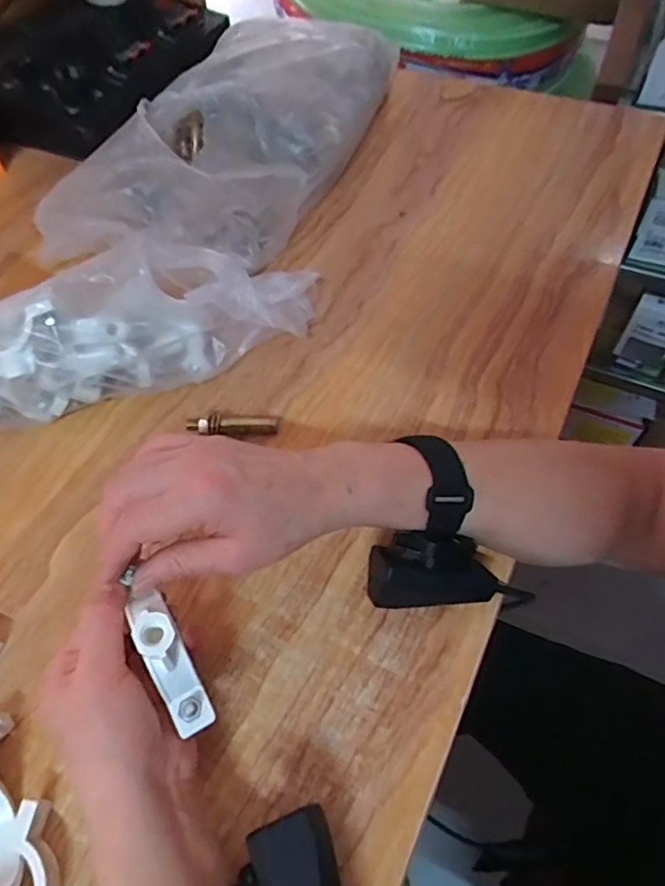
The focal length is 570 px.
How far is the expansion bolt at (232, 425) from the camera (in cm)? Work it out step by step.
Opposite edges: (186, 421), (278, 429)
Real size ≈ 6.8 cm
Size in the image = √((278 − 186)² + (429 − 421)²) = 92 px
Distance = focal length × real size / size in the image = 570 × 6.8 / 92 = 42.1 cm
